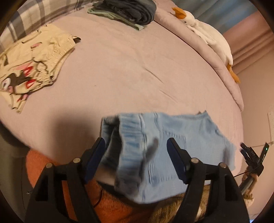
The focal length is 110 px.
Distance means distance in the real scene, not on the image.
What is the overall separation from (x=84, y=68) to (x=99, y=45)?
8.2cm

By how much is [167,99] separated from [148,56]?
138mm

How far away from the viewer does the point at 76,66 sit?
6.78 inches

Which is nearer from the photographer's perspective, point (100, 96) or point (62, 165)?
point (62, 165)

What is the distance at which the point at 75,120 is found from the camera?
0.486 feet

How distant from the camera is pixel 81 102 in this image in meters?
0.160

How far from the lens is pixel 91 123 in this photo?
15.9cm

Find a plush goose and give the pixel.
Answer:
[210,38]

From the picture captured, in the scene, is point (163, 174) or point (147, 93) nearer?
point (163, 174)

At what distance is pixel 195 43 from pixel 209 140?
533 millimetres

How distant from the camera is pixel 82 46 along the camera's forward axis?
0.620 feet

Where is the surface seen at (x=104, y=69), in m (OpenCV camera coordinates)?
(-0.069, -0.088, 0.197)

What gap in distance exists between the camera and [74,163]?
6.4cm

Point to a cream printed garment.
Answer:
(28, 69)

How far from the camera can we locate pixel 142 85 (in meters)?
0.226

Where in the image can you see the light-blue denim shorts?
[173, 135]

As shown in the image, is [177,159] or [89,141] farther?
[89,141]

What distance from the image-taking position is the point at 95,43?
0.206 metres

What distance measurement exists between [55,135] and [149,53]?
0.308m

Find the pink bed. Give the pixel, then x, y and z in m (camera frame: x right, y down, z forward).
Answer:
(128, 69), at (-0.020, -0.097, 0.224)

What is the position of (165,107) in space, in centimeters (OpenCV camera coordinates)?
(6.4, -1.1, 23.6)
